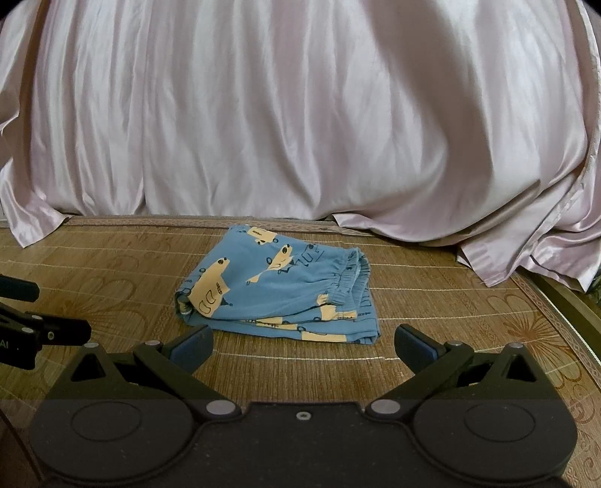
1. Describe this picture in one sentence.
A folded blue garment with yellow animal prints lies on a brown mat in front of a draped, shiny pale pink cloth, with a black gripper in the foreground.
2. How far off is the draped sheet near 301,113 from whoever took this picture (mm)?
502
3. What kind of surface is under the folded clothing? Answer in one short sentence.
It is a brown woven-looking mat with a floral pattern.
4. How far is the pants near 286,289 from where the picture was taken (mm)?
338
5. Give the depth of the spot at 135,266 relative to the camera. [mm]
396
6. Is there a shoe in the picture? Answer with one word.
No
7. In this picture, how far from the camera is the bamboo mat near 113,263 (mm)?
394
